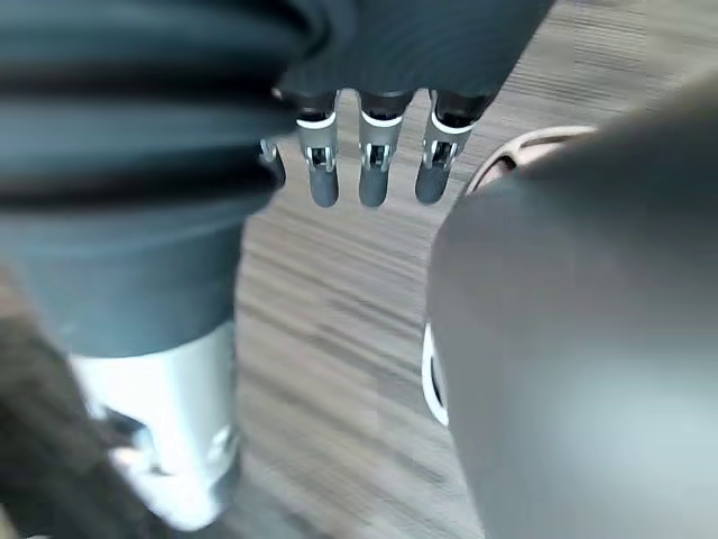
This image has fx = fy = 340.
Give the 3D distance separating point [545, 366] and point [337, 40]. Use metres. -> 0.058 metres
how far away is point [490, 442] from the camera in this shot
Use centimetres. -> 6.2 centimetres
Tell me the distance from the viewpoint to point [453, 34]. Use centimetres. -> 6.6 centimetres
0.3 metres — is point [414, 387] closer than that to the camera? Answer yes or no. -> No
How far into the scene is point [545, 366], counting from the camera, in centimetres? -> 5.4 centimetres
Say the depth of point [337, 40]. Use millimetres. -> 46 millimetres
